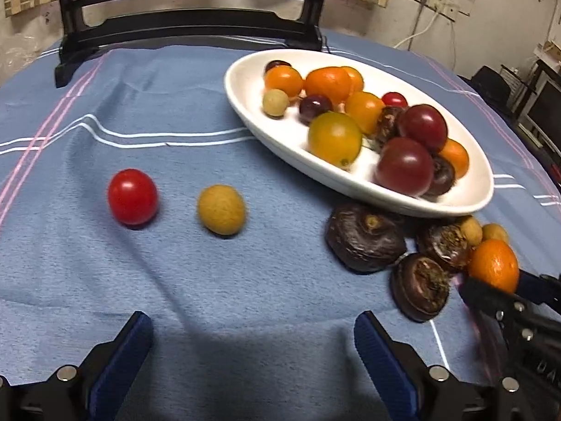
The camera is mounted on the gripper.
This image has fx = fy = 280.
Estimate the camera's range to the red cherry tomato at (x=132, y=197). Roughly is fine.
13 centimetres
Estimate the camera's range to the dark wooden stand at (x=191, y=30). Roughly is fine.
30 centimetres
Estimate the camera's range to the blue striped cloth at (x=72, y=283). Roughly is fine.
12 centimetres
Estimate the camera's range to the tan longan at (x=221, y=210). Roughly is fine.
14 centimetres
